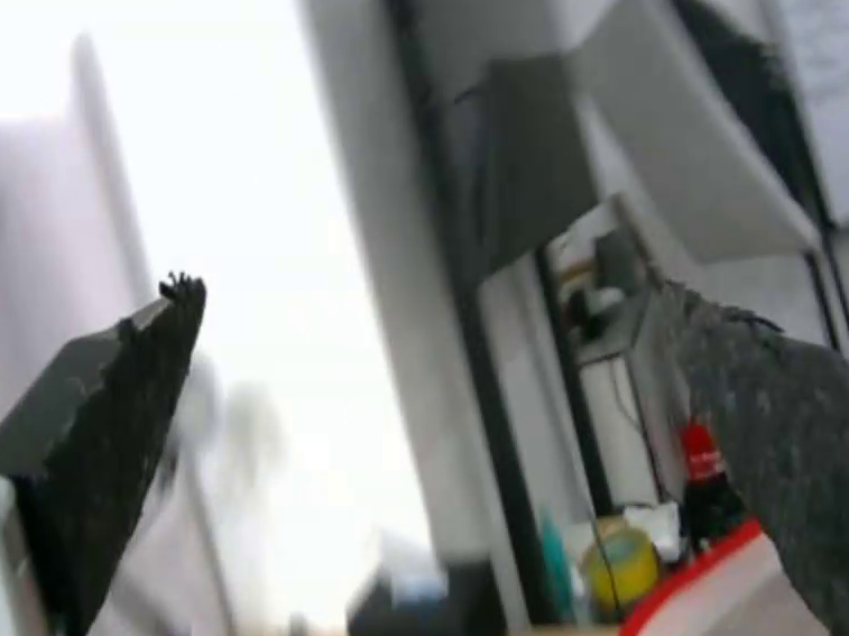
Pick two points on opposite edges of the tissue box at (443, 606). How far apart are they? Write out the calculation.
Real size ≈ 22.2 cm
Endpoints: (356, 606), (501, 606)
Size in pixels = 501 − 356 = 145 px
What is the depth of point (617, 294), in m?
2.19
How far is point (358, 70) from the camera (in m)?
0.94
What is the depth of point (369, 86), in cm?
95.8
